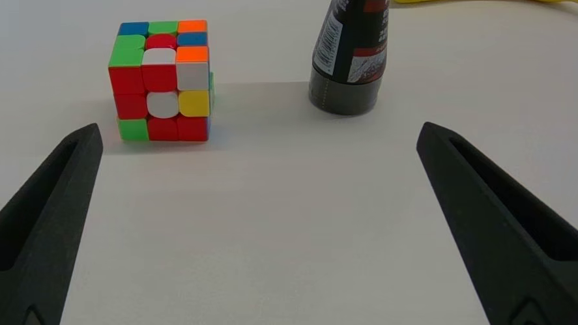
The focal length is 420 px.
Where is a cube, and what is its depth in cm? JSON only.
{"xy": [159, 60], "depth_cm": 23.3}
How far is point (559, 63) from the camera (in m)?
0.334
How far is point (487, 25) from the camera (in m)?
0.387
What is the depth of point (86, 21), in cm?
40.6
